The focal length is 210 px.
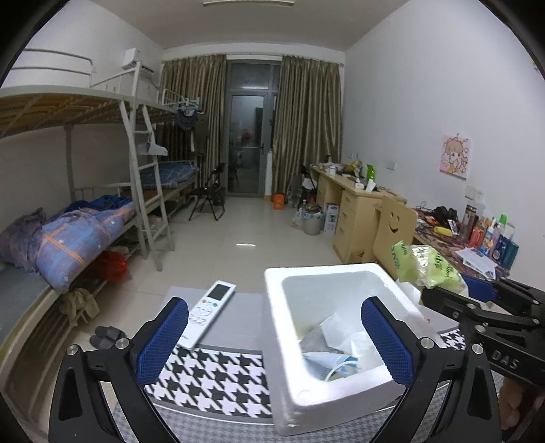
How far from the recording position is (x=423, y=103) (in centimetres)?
123.7

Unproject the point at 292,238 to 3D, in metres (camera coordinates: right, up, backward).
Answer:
(0.213, -0.011, -2.448)

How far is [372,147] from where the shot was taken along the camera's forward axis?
2306 millimetres

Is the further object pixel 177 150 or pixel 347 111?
pixel 177 150

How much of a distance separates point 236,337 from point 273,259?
1.662 meters

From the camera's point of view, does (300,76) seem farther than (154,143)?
Yes

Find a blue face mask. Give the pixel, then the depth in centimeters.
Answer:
[332,361], 19.7 centimeters

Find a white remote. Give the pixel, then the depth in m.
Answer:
(208, 312), 0.362 m

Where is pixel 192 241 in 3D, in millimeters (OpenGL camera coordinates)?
(-897, -47, -2179)

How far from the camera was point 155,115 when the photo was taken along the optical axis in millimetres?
2032

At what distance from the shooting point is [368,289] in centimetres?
27.5

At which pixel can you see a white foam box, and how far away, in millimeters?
(279, 327), 180 millimeters

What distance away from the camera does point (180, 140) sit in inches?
124.25

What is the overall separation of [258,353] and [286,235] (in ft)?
7.308

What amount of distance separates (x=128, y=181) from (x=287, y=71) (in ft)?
10.400

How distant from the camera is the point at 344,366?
17.6 centimetres

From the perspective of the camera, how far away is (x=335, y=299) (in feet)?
0.916

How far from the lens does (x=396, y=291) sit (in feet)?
0.767

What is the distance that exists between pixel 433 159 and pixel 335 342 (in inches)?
69.85

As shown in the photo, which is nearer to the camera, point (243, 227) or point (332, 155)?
point (243, 227)
